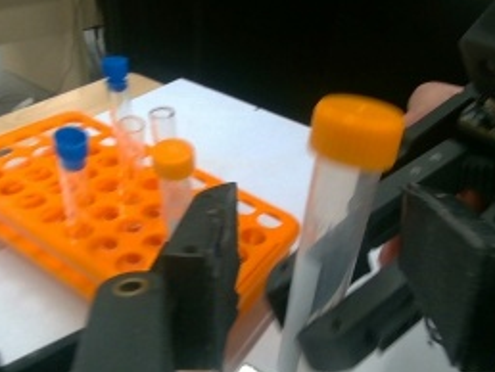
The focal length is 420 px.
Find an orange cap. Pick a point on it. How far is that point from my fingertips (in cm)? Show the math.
Where the fingertips would meet: at (313, 238), depth ≈ 11.4 cm
Orange cap: at (357, 125), depth ≈ 8.9 cm
Forward = object depth - fingertip depth = 8.9 - 11.4 = -2.5 cm
Right of the fingertips ≈ 0.7 cm
Down from the fingertips ≈ -2.6 cm
Total distance = √(forward² + right² + down²) = √((-2.5)² + 0.7² + (-2.6)²) = 3.7 cm
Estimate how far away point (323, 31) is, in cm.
105.2
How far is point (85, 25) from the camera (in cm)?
158.8
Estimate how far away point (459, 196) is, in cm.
16.0
